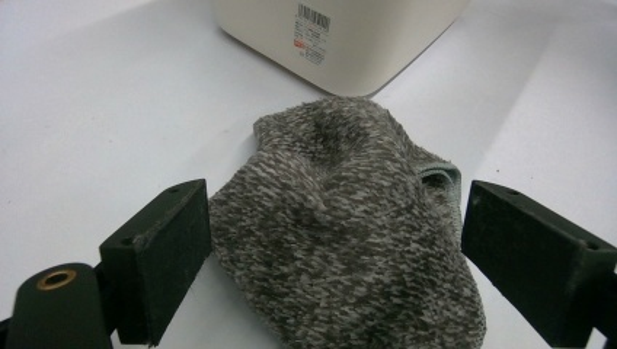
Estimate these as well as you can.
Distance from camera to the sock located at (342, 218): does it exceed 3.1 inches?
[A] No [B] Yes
B
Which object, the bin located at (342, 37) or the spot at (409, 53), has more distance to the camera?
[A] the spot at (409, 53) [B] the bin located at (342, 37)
A
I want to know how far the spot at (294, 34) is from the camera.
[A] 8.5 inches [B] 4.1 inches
A
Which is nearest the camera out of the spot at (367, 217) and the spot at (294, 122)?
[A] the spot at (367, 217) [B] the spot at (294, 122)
A
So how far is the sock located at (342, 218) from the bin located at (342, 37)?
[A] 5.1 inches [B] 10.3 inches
A
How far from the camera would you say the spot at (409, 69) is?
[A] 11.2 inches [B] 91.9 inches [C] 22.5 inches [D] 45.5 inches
A
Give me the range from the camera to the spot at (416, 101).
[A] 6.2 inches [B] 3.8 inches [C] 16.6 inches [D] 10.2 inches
D
